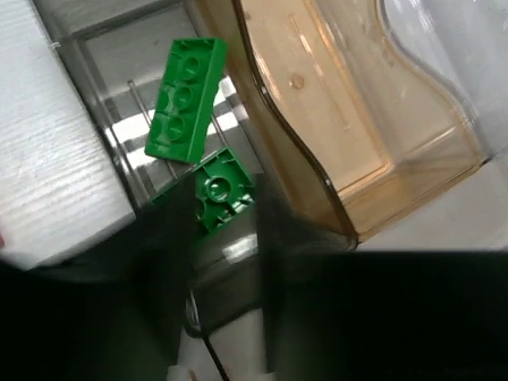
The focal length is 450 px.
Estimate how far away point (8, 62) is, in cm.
23.0
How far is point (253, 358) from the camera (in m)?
0.238
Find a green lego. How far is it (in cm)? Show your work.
Location: (195, 65)
Edges: (172, 158), (200, 38)
Apparent span = √((200 − 172)² + (158 − 38)²) = 123 px
Actual span ≈ 6.4 cm
Depth = focal length × actual span / apparent span = 450 × 6.4 / 123 = 23.4 cm
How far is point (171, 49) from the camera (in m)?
0.238
